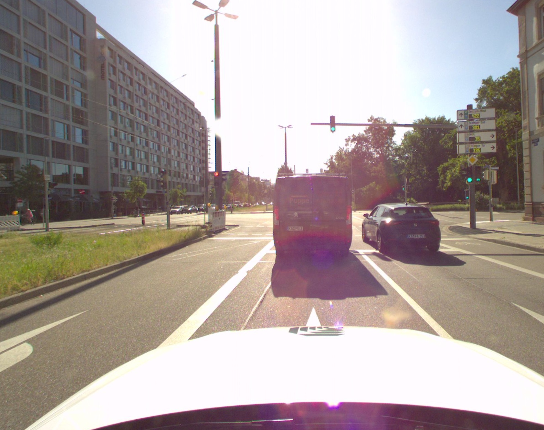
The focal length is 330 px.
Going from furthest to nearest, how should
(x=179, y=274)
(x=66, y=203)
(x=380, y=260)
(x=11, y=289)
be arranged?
(x=66, y=203), (x=380, y=260), (x=179, y=274), (x=11, y=289)

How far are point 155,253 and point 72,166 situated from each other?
2195 inches

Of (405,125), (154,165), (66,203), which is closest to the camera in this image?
(405,125)

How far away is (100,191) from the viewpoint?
62642 millimetres

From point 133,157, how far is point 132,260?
67714 mm

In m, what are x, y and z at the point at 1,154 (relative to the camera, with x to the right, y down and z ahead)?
(-32.75, -7.53, 45.23)

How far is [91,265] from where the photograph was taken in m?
8.13

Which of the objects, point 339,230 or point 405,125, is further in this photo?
point 405,125

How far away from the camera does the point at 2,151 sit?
149ft

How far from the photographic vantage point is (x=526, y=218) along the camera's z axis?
1706 centimetres

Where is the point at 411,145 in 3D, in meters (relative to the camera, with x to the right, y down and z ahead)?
(30.56, -14.80, 68.97)

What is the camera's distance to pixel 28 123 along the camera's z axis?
161 ft

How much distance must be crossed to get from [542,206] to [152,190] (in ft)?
245

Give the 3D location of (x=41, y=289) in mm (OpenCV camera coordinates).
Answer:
(-3777, 1207, 6141)

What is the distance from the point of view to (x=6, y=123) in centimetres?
4601

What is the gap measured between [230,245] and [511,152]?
50387 mm

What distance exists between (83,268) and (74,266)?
1.90 ft

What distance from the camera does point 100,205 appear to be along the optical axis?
62423 millimetres

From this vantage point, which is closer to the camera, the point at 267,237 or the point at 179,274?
the point at 179,274

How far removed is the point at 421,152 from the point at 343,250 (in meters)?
68.8

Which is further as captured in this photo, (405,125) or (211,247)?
(405,125)

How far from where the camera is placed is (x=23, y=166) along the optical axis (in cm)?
4403

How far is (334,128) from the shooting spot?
17.0m
